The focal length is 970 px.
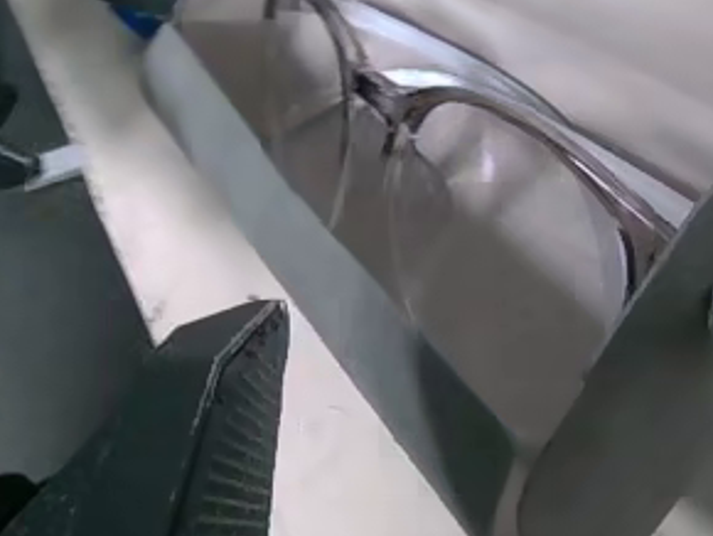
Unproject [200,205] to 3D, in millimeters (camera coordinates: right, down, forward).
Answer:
(-35, -15, 228)

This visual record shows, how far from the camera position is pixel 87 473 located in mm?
69

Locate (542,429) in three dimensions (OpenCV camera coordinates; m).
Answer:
(0.019, 0.016, 0.098)

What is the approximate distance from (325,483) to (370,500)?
0.010m

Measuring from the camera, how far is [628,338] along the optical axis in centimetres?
9.8

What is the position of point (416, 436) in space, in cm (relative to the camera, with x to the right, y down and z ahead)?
(0.7, 1.9, 10.9)

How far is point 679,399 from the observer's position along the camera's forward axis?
105 mm

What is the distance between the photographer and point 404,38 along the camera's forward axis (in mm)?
167

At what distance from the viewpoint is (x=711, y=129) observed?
0.441 ft

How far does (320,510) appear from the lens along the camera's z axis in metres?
0.172

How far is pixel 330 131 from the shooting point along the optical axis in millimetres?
160

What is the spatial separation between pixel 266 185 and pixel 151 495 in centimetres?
8.9

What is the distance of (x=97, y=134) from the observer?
26.7 centimetres

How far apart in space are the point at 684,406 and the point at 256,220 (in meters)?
0.073

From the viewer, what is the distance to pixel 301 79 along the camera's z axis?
0.172m

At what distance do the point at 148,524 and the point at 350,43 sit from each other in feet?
0.398

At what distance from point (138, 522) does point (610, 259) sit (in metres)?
0.081

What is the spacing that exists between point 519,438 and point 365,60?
8.9cm
